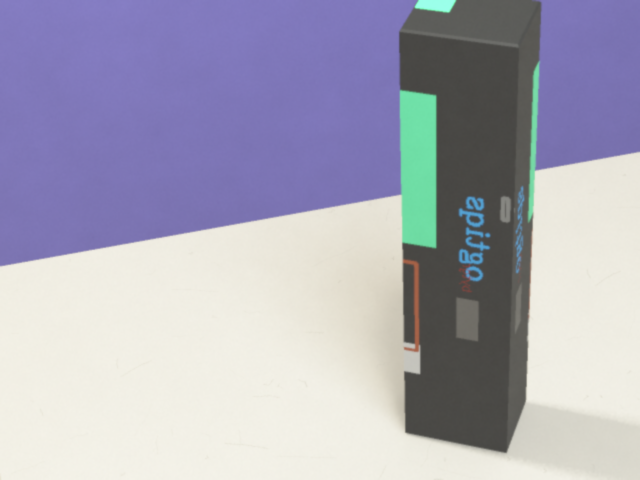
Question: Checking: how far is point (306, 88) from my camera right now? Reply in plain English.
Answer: 1164 mm, roughly.

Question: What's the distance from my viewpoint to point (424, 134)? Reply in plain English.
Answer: 637 mm, roughly.

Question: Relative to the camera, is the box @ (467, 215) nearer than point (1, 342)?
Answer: yep

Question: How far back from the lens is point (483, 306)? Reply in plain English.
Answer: That's 674 mm.

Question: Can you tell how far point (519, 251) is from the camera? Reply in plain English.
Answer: I'd say 667 mm.

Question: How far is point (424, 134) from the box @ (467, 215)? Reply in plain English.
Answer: About 37 mm apart.

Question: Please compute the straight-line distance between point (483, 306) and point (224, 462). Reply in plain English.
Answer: About 128 mm.

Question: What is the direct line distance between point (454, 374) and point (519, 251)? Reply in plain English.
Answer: I get 62 mm.

